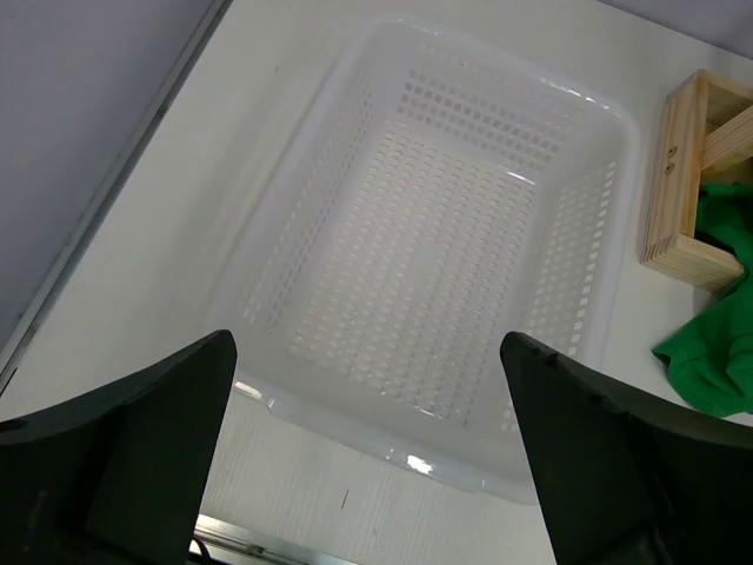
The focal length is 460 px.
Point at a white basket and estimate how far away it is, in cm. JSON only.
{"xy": [442, 211], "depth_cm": 45.8}
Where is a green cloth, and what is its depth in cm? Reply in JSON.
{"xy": [707, 358], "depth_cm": 43.5}
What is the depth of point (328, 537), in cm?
35.9
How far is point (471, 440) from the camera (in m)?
0.383
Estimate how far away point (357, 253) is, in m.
0.430
